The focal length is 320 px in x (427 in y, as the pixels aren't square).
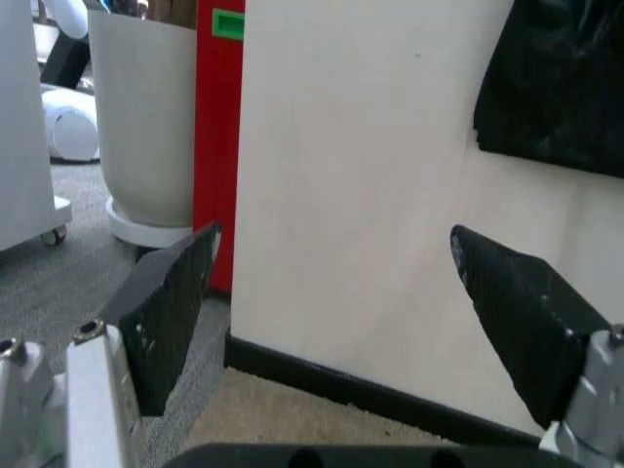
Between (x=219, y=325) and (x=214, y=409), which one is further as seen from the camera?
(x=219, y=325)

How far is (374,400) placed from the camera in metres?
0.603

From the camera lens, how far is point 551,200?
465 mm

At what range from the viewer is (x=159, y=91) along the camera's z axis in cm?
76.0

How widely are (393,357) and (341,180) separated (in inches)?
10.33

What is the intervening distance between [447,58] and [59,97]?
1727mm

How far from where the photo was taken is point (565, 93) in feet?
1.323

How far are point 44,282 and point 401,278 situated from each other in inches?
34.03

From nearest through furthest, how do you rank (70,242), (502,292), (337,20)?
(502,292) < (337,20) < (70,242)

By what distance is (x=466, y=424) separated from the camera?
1.879 ft

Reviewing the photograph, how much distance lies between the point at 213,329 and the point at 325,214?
0.381 meters

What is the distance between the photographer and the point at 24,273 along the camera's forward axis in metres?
0.807

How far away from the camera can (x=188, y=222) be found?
2.965ft

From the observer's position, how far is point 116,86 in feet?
2.525

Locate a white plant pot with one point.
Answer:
[146,128]

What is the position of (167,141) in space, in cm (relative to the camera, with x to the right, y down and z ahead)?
(-36.3, -18.0, 80.0)

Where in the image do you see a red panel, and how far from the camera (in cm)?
(218, 137), 70.5 cm

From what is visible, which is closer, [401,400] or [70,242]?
[401,400]

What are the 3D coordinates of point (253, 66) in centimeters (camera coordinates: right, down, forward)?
(-9.2, -20.9, 51.7)
